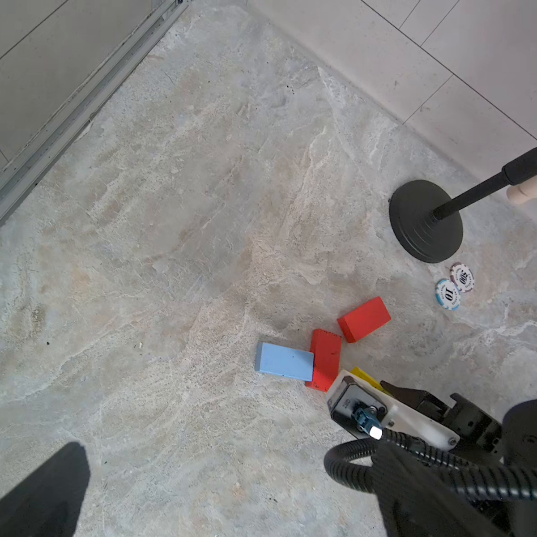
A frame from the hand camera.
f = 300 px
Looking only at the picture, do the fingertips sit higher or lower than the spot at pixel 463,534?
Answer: Higher
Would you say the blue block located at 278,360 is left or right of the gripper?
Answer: Right
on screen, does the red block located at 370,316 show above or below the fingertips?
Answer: Above
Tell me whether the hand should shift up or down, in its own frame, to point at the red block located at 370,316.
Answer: Down
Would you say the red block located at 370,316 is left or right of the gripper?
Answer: Right
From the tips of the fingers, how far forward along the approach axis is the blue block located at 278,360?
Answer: 6.9 in
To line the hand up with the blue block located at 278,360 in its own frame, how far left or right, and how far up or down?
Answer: Right by 1.9 in, down by 4.6 in
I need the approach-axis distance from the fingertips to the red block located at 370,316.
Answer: 9.0 in
